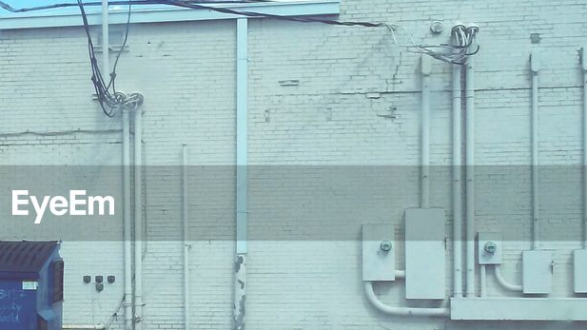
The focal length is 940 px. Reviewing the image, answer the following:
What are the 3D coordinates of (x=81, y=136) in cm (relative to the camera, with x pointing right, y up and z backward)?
(-303, 42, -1331)

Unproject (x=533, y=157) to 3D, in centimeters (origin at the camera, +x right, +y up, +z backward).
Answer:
(316, 9, -1315)

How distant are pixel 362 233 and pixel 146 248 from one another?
119 inches

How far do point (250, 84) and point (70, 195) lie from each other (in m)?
3.02

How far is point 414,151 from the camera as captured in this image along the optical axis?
1327 cm

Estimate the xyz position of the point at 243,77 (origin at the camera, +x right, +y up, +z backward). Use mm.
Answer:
(-707, 1216, -13204)

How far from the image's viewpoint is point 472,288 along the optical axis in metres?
13.1

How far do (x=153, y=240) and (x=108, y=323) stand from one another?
4.42ft

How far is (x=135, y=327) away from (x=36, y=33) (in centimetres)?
444

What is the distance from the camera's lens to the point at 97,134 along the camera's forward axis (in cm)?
1331

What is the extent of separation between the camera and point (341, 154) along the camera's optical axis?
13.2m

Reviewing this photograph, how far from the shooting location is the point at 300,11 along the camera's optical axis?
13.3m

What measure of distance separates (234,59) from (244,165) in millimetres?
1492

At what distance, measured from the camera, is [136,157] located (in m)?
13.2

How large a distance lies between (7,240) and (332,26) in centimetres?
547

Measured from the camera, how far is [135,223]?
13175mm

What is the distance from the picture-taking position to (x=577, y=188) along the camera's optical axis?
13215 millimetres

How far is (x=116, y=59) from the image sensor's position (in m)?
13.3
